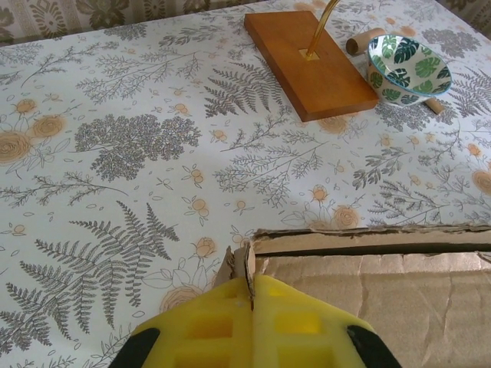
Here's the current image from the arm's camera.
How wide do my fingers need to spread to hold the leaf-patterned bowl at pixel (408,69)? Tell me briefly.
11.9 cm
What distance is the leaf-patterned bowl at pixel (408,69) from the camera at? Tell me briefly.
Roughly 44.9 cm.
